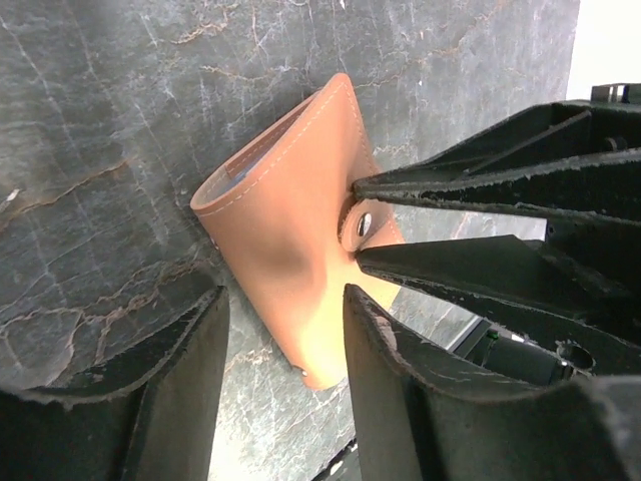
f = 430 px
Q1. I want to know how far point (296, 86) is from the camera.
[A] 0.247 m [B] 0.376 m [C] 0.163 m
A1. [C] 0.163 m

Q2. I want to know how far point (6, 283) is from the camera.
[A] 0.096 m [B] 0.154 m
A2. [A] 0.096 m

Q3. I want to know how far point (414, 256) is from the camera.
[A] 0.168 m [B] 0.237 m
A3. [A] 0.168 m

Q4. I want to know how far point (2, 363) is from the camera.
[A] 0.098 m [B] 0.303 m [C] 0.172 m
A4. [A] 0.098 m

Q5. I want to know how far point (621, 123) is from the camera.
[A] 0.089 m [B] 0.140 m [C] 0.345 m [D] 0.220 m
A5. [B] 0.140 m

